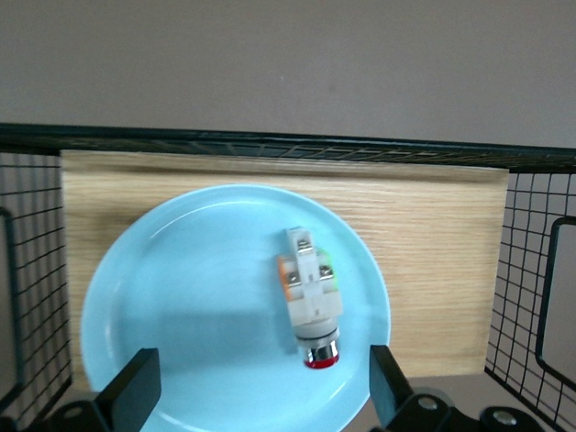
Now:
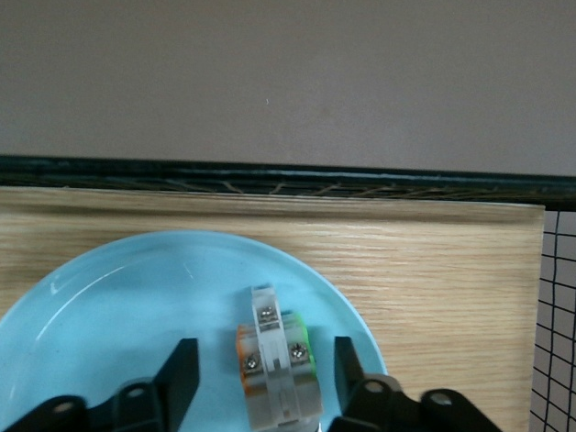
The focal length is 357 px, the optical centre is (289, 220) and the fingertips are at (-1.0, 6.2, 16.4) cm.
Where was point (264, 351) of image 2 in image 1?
[302, 269]
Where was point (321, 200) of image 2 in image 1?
[338, 163]
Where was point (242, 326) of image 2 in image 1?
[280, 257]
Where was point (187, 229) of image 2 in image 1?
[236, 185]
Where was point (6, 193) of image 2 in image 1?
[100, 156]
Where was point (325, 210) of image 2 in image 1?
[340, 171]
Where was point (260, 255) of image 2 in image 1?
[292, 204]
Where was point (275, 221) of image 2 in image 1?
[303, 179]
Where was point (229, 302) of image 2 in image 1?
[269, 240]
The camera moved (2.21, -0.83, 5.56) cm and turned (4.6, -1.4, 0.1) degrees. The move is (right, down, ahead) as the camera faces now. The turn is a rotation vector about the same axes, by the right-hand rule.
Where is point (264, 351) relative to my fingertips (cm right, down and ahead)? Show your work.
In image 1: (302, 269)
Lens distortion: small
Corrected for the turn = (302, 269) rotated by (-4.6, 1.4, -0.1) degrees = (311, 299)
Disparity in y = 299 − 351 = -52 px
Pixels from centre = 299 − 220 = 79 px
Depth = (focal length × move down − pixels from centre × move ahead) ÷ disparity = (357 × (-0.83) − 79 × 5.56) ÷ (-52) = (-296.31 − 439.24) ÷ (-52) = -735.55 ÷ (-52) = 14.1 cm
Right of the camera = (x − centre x) × depth ÷ focal length = (264 − 289) × 14.1 ÷ 357 = -1.0 cm
Down from the camera = (y − centre y) × depth ÷ focal length = (351 − 220) × 14.1 ÷ 357 = 5.2 cm
From the fingertips = (right, down, depth) − fingertips = (-1.0, 5.2, 14.1) − (-1.0, 6.2, 16.4) = (0.0, -1.0, -2.3) cm
Would closing now pinch that exact spot? maybe
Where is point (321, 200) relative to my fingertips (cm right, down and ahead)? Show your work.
In image 1: (338, 163)
Lens distortion: small
Corrected for the turn = (338, 163) rotated by (-4.6, 1.4, -0.1) degrees = (346, 192)
Disparity in x = 346 − 321 = 25 px
Pixels from centre = 346 − 289 = 57 px
Depth = (focal length × move right − pixels from centre × move ahead) ÷ disparity = (357 × 2.21 − 57 × 5.56) ÷ 25 = (788.97 − 316.92) ÷ 25 = 472.05 ÷ 25 = 18.9 cm
Right of the camera = (x − centre x) × depth ÷ focal length = (321 − 289) × 18.9 ÷ 357 = 1.7 cm
Down from the camera = (y − centre y) × depth ÷ focal length = (200 − 220) × 18.9 ÷ 357 = -1.1 cm
From the fingertips = (right, down, depth) − fingertips = (1.7, -1.1, 18.9) − (-1.0, 6.2, 16.4) = (2.7, -7.3, 2.5) cm
Would closing now pinch that exact spot? no
